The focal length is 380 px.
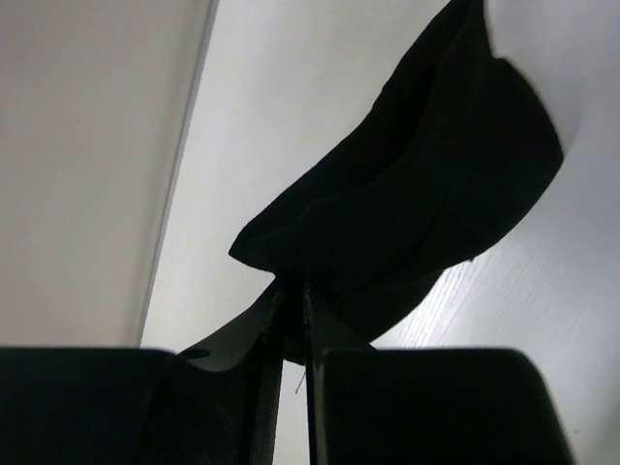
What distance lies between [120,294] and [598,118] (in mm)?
731

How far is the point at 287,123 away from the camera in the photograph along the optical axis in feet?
1.763

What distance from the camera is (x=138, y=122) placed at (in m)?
0.560

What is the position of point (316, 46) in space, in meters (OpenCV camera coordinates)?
(0.008, -0.251, 0.501)

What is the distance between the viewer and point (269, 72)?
1.772 feet

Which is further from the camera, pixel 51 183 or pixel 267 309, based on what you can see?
pixel 51 183

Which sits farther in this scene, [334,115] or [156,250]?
[156,250]

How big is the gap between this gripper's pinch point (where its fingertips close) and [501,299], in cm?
36.5

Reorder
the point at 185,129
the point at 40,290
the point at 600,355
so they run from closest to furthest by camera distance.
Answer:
the point at 600,355 < the point at 40,290 < the point at 185,129

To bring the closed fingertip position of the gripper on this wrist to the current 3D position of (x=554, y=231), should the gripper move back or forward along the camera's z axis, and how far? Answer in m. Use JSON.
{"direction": "forward", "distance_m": 0.249}

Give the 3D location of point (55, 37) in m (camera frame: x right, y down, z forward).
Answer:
(-0.284, -0.222, 0.420)

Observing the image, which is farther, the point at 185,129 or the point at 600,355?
the point at 185,129

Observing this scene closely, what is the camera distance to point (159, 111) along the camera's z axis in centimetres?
58.6

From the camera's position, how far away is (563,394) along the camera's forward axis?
0.414 m

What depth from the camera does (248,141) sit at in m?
0.574

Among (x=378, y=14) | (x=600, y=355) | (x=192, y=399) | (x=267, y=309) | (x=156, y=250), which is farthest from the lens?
(x=156, y=250)

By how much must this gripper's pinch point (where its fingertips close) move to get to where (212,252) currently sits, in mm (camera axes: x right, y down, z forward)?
(-157, 11, 490)

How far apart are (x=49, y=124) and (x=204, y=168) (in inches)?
8.74

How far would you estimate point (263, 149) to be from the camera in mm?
562

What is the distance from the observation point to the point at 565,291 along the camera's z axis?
0.400 meters

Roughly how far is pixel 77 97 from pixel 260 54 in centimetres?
24.7

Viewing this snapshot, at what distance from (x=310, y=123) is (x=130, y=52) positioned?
0.257 metres

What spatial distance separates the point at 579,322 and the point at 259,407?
443mm

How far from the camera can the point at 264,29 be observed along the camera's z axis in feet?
1.752

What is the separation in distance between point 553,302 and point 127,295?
0.668m

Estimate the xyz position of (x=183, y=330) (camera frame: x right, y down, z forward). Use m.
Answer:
(-0.233, 0.175, 0.700)

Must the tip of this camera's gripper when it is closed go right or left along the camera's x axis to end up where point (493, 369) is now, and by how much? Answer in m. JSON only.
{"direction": "right", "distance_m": 0.022}
